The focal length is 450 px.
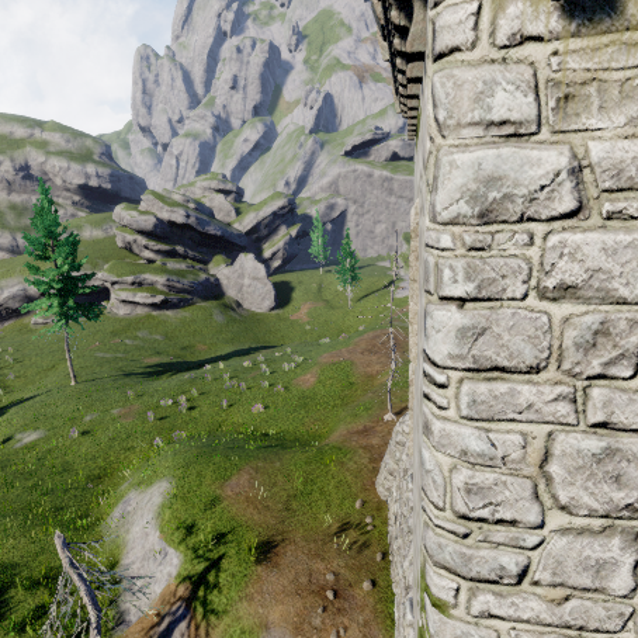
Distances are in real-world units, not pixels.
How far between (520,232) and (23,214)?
284ft

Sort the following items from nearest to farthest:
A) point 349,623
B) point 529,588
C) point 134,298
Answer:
point 529,588
point 349,623
point 134,298

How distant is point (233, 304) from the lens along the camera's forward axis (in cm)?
6529

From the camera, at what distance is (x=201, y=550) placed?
14.1 m

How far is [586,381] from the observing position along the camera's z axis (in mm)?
3662

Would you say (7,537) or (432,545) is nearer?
(432,545)

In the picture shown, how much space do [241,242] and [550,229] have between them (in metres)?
69.6

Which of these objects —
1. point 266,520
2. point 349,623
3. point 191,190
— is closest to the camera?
point 349,623

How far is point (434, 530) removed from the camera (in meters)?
4.45

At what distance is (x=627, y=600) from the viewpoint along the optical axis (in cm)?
414

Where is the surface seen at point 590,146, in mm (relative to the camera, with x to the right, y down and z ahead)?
(1926, -1226, 3188)

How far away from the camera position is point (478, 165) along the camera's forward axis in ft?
11.0

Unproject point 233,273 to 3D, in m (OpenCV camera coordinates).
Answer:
(-12.67, -6.88, 66.20)

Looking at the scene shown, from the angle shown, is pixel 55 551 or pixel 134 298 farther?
pixel 134 298

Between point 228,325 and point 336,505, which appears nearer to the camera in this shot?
point 336,505

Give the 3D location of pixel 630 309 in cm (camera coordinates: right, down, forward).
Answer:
(234, -8, 345)

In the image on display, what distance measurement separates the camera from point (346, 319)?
59.5 metres

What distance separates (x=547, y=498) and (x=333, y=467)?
1432 centimetres

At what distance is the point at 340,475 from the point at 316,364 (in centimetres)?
1425

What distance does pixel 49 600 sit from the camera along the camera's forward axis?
14303mm

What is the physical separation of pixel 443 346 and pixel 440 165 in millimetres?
1503

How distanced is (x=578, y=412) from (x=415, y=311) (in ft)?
10.9

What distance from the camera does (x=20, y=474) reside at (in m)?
21.7
